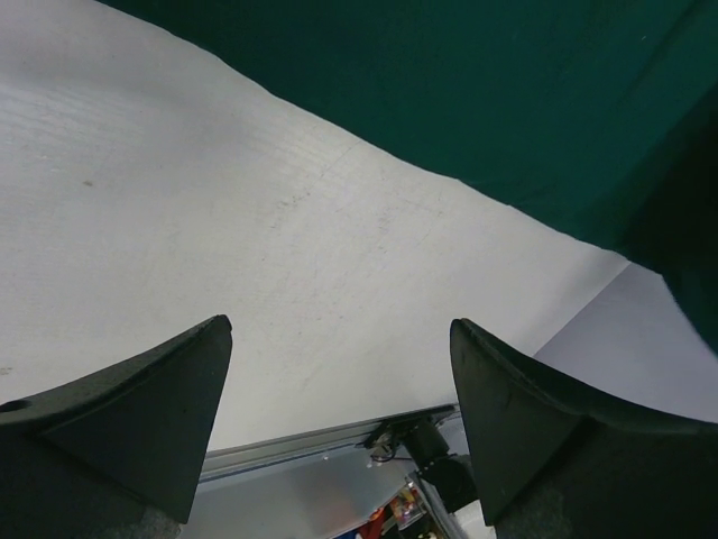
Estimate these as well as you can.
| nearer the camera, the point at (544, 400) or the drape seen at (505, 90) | point at (544, 400) |
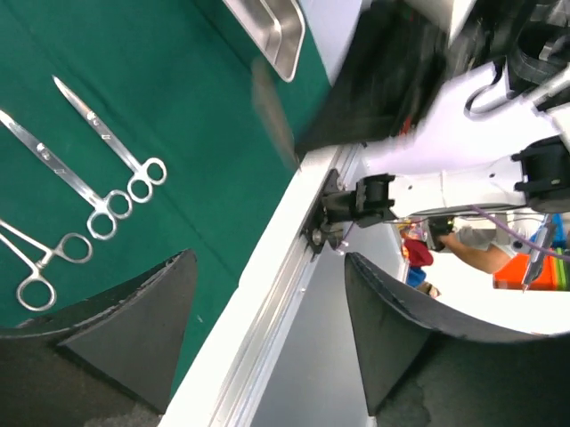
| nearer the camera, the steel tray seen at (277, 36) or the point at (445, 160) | steel tray seen at (277, 36) |
